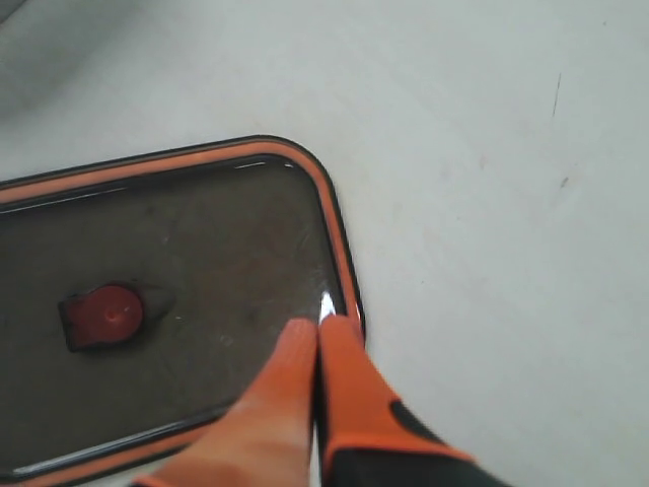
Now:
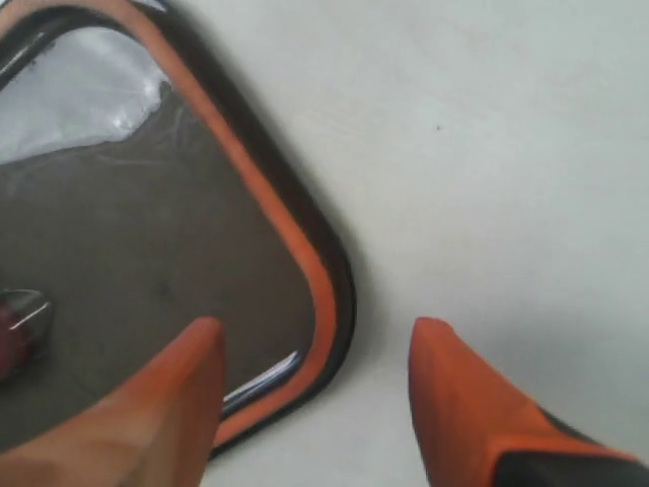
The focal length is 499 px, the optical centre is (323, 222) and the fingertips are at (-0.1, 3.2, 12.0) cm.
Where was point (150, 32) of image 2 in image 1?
[324, 188]
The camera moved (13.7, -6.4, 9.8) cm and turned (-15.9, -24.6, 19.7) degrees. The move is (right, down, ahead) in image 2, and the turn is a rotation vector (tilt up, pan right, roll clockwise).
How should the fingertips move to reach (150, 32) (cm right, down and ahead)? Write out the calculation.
Same point in image 1: (324, 188)
Lens distortion: small
With the camera's turn undone = (324, 188) rotated by (15.9, 24.6, -19.7) degrees = (516, -7)
Parallax in x = 516 - 150 = 366 px
Pixels from centre = 516 - 323 = 193 px
Depth = (focal length × move right - pixels from centre × move ahead) / parallax = (499 × 13.7 - 193 × 9.8) / 366 = (6836.3 - 1891.4) / 366 = 4944.9 / 366 = 13.5 cm
Right of the camera = (x - centre x) × depth / focal length = (150 - 323) × 13.5 / 499 = -4.7 cm
Down from the camera = (y - centre y) × depth / focal length = (32 - 222) × 13.5 / 499 = -5.1 cm
Offset = (right, down, depth) - fingertips = (-4.7, -5.1, 13.5) - (-0.1, 3.2, 12.0) = (-4.6, -8.3, 1.5) cm
Between the fingers? no
